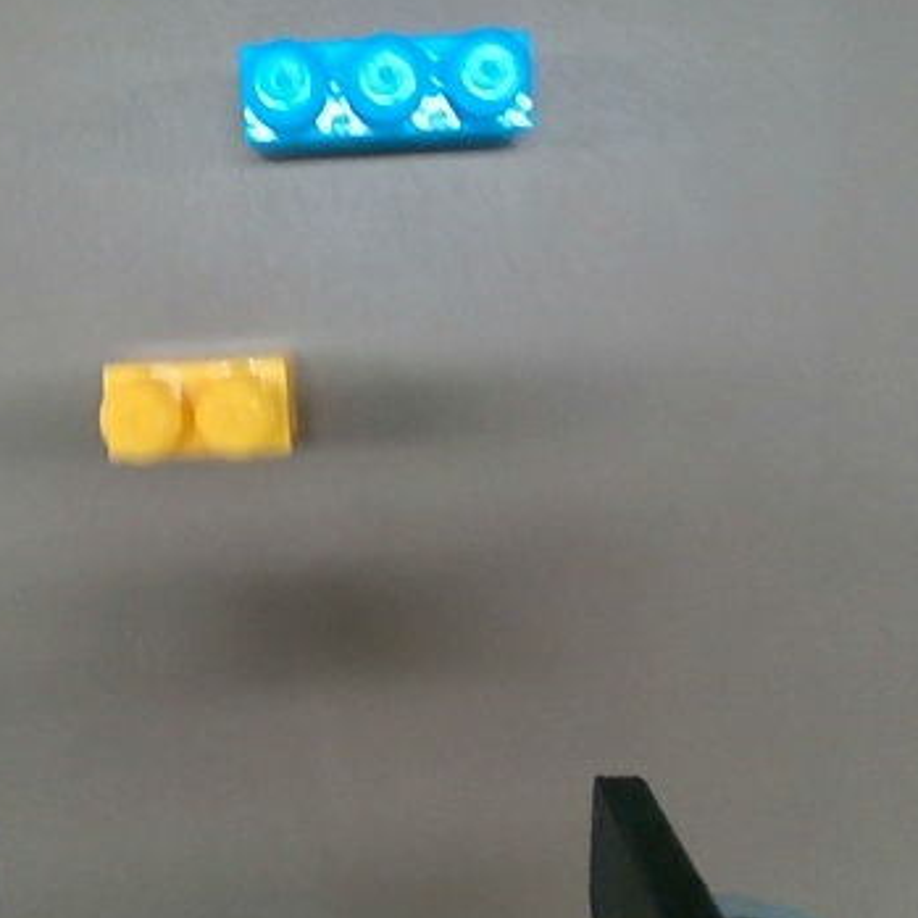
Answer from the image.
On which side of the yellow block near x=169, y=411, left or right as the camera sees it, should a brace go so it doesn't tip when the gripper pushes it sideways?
Left

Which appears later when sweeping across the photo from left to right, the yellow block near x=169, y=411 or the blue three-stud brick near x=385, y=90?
The blue three-stud brick

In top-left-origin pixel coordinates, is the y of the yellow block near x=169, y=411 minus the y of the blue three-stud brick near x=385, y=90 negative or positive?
Positive

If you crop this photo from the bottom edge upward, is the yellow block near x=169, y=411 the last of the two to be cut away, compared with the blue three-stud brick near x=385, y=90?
No

